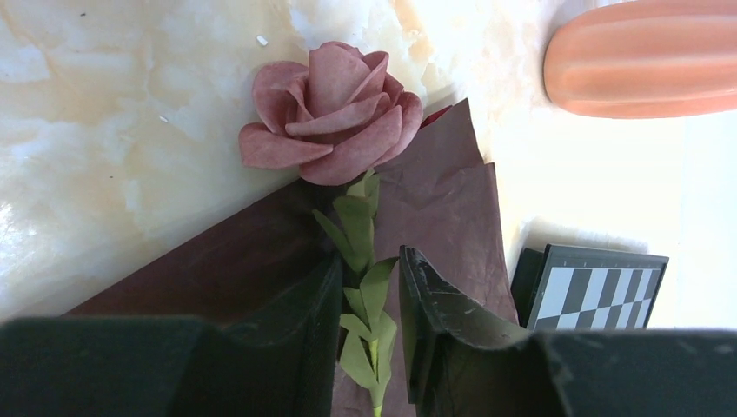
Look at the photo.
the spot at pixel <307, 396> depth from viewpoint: 6.6 centimetres
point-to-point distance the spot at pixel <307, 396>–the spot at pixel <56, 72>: 9.5 centimetres
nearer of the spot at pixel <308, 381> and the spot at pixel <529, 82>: The spot at pixel <308, 381>
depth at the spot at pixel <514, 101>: 20.7 centimetres
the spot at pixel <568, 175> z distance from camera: 27.0 centimetres
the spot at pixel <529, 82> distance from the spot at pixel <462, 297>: 16.4 centimetres
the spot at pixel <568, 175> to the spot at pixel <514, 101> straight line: 9.6 centimetres
